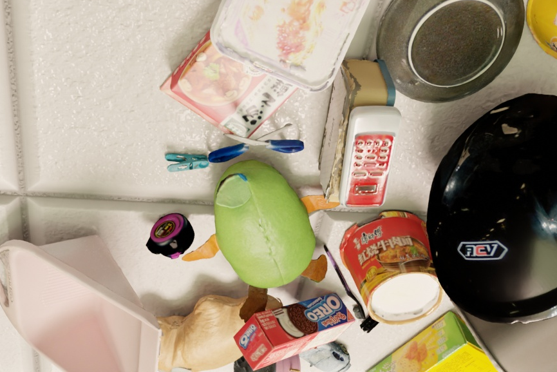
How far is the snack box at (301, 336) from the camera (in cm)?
85.7
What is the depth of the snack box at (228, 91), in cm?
67.7
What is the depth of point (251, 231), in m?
0.739
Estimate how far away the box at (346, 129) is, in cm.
70.4
